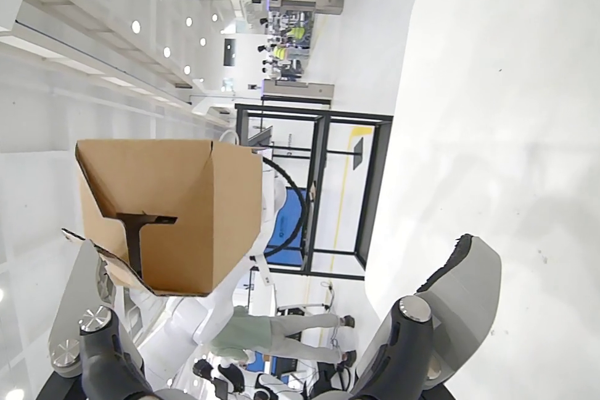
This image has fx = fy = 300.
the carton @ <195, 208> width estimate ... 11.4 cm
